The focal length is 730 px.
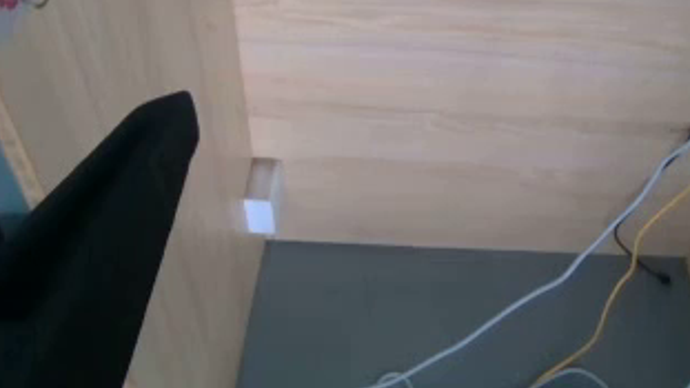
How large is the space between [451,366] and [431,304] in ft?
0.355

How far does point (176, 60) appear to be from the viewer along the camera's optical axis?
2.159ft

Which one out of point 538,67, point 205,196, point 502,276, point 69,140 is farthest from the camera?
point 502,276

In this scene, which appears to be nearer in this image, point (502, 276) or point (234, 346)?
point (234, 346)

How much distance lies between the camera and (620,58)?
92.4 centimetres

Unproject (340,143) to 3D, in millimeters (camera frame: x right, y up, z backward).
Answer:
(-1, 74, -1083)

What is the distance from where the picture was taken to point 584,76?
37.47 inches

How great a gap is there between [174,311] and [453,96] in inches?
18.65

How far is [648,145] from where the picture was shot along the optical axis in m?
1.046

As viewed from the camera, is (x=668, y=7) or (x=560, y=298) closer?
(x=668, y=7)

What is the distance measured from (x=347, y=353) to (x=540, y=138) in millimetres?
440

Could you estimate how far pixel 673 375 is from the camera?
111.7cm

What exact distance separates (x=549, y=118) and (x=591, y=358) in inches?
15.60

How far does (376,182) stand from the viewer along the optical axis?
1.147 m

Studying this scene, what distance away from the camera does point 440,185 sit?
114.3cm

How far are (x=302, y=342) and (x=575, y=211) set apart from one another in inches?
18.92

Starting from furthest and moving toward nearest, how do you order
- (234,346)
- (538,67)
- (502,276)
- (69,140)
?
1. (502,276)
2. (234,346)
3. (538,67)
4. (69,140)

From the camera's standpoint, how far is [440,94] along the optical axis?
39.16 inches

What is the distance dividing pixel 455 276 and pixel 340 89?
410 mm

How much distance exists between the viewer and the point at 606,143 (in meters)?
1.047

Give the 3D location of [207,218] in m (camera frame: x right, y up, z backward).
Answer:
(-0.147, -0.027, -0.843)

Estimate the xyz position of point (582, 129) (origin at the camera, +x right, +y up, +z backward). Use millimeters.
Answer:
(346, 91, -1030)

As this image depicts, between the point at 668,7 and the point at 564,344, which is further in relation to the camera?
the point at 564,344
